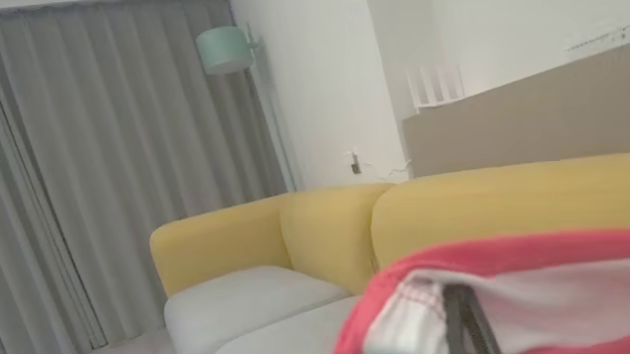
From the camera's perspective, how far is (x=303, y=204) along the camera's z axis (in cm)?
236.5

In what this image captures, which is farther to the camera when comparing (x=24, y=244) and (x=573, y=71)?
(x=24, y=244)

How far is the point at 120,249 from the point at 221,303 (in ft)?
5.747

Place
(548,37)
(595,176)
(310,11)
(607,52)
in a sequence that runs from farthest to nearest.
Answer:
(310,11) > (548,37) > (607,52) > (595,176)

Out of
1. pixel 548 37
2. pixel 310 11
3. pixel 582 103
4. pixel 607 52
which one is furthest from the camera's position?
pixel 310 11

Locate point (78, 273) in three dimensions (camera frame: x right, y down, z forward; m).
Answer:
(-1.468, 0.628, 3.402)

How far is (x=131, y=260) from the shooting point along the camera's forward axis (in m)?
3.499

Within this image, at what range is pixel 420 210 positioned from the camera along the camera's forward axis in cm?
131.1

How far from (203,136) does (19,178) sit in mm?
1086

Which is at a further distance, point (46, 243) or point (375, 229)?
point (46, 243)

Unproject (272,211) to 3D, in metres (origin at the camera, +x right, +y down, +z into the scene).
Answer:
(-0.222, 0.195, 2.826)

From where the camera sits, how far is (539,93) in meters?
1.176

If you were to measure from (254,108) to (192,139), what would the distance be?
1.623ft

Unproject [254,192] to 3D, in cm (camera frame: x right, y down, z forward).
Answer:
(-41.8, 12.3, 377.9)

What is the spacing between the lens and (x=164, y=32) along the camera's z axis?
12.110 ft

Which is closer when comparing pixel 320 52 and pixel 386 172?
pixel 386 172

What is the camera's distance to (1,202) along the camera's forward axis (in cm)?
333.0

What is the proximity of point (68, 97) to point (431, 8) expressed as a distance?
2445mm

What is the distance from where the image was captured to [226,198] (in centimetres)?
370.0

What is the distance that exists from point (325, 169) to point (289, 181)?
0.851 meters

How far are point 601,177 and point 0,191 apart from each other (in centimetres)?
346.2

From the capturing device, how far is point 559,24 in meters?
1.416

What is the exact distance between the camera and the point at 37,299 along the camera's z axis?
331.8 centimetres
